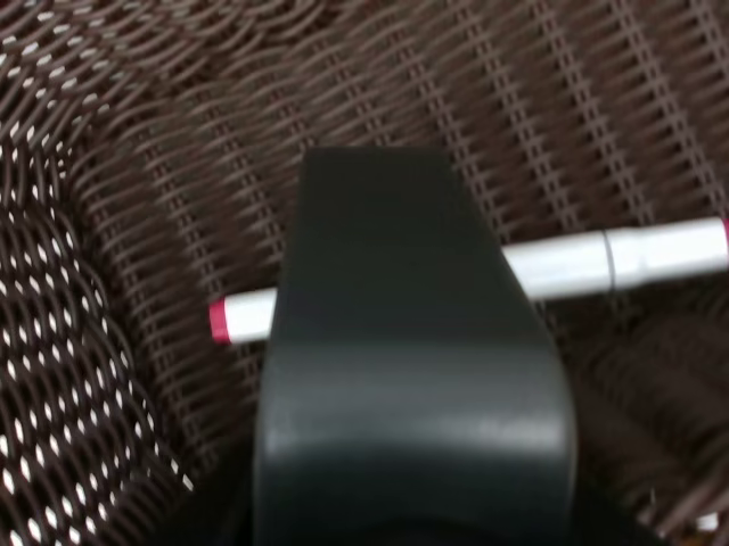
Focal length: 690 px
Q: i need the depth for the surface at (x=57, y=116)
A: 23.3 cm
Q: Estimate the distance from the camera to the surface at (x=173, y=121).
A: 24.6 cm
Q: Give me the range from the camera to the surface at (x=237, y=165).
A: 24.5 cm
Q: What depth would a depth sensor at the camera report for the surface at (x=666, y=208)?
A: 23.3 cm
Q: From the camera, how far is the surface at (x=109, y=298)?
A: 24.7 cm
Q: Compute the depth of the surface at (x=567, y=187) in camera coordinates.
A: 23.6 cm
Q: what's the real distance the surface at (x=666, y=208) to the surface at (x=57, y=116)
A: 20.5 cm
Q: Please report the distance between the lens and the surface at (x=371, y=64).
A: 24.1 cm
